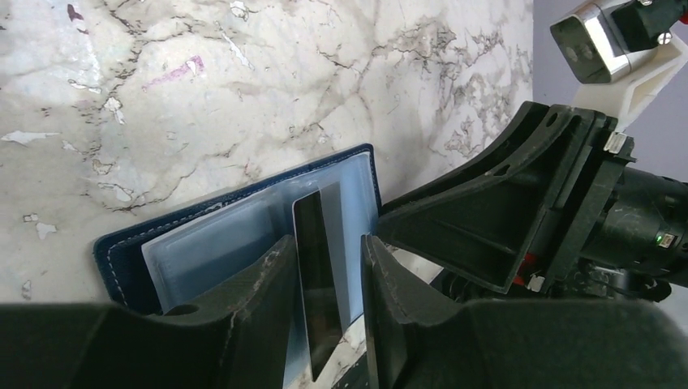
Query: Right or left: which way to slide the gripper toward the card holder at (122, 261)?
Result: Left
